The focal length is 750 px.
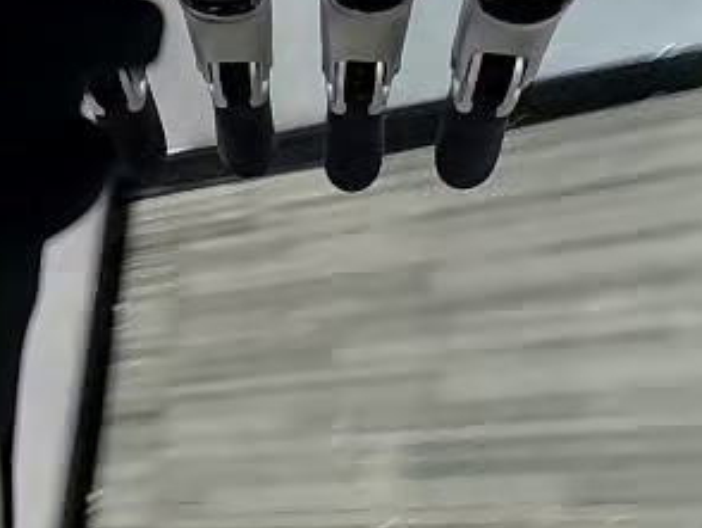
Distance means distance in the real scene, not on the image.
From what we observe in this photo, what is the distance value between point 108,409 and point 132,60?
0.729 m

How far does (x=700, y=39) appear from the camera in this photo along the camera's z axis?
2.291 ft

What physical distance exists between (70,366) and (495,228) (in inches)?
16.66

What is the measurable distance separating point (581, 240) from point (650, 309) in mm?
89

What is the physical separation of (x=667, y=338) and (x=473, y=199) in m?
0.219

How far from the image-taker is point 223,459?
2.295ft

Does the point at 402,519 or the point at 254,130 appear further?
the point at 402,519

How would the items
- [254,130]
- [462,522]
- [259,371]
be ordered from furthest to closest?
1. [259,371]
2. [462,522]
3. [254,130]

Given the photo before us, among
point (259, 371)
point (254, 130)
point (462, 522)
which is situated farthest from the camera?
point (259, 371)

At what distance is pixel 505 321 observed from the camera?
27.49 inches

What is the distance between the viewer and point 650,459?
61.9 cm

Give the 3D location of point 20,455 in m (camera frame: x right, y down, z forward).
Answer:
(-0.280, 0.161, 0.600)

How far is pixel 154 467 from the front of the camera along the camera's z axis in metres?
0.712

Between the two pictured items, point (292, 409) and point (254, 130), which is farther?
point (292, 409)

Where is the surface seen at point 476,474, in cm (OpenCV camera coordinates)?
(10.8, 18.3, 64.3)

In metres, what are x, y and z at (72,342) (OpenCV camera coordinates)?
(-0.261, 0.073, 0.679)

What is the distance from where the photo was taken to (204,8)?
0.133 meters

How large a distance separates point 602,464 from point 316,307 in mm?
300

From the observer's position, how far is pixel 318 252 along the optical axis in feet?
2.540

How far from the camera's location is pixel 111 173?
8.7 centimetres

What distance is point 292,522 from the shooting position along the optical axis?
658mm

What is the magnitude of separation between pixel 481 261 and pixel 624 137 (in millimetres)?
175

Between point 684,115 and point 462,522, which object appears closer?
point 462,522
